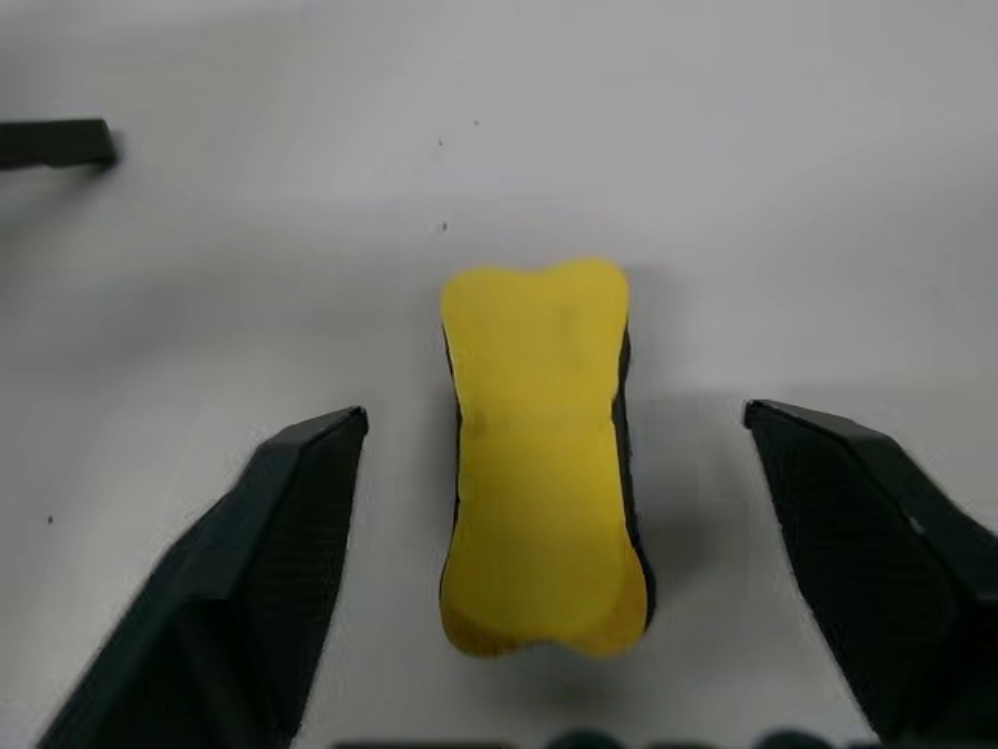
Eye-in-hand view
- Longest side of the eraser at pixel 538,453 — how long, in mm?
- 65 mm.
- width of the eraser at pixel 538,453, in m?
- 0.028 m.
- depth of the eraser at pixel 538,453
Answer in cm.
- 10.2 cm.
